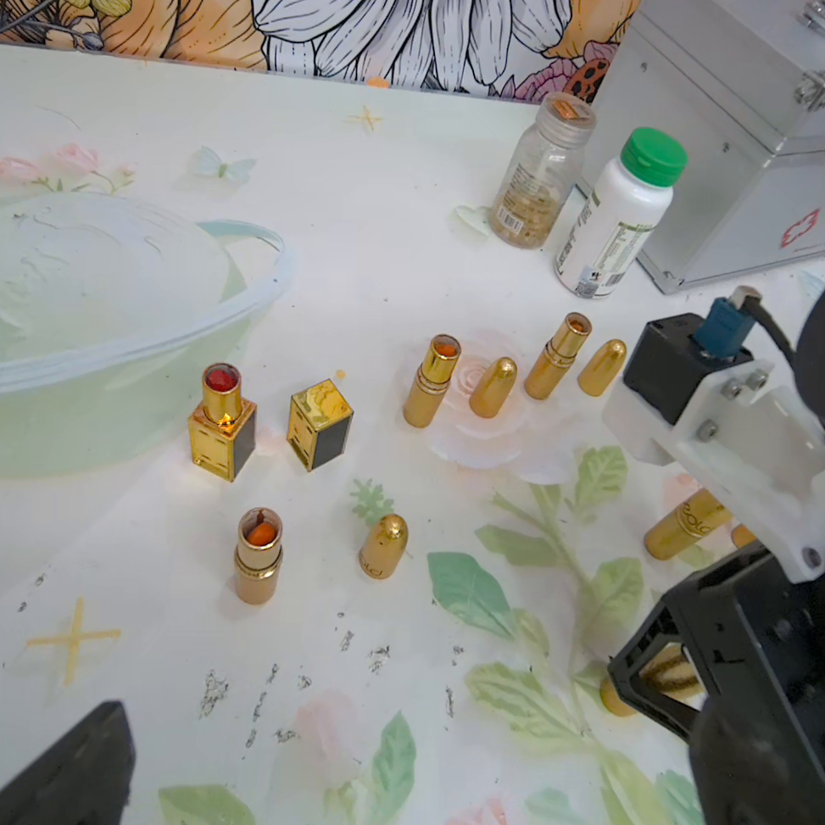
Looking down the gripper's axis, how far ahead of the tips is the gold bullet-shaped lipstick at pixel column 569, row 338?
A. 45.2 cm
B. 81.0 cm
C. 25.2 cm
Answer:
C
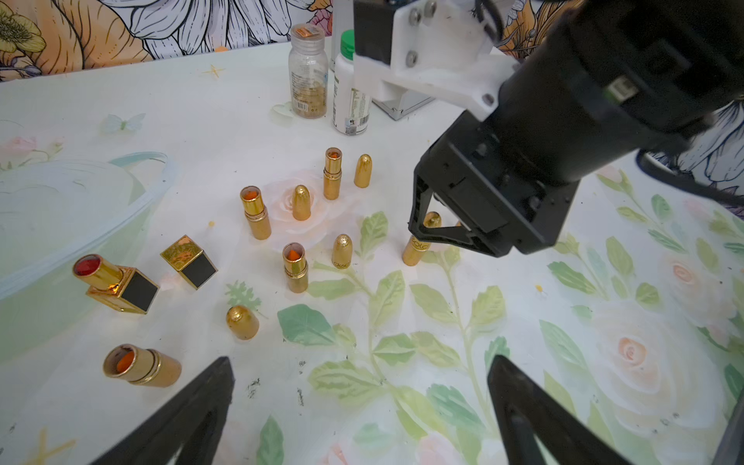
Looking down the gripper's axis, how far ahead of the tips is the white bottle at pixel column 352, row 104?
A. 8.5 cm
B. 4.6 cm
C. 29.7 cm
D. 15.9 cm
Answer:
C
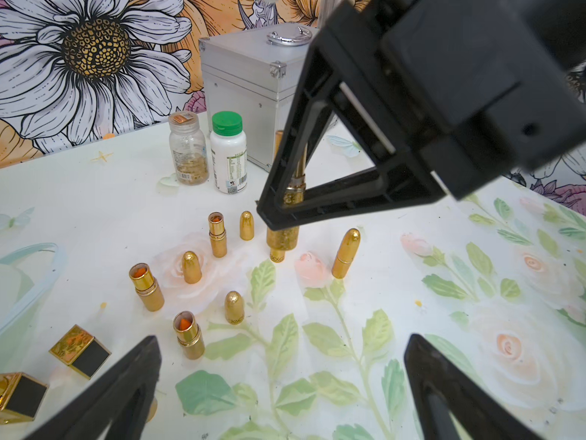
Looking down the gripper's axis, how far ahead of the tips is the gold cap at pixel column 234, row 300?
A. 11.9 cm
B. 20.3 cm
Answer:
A
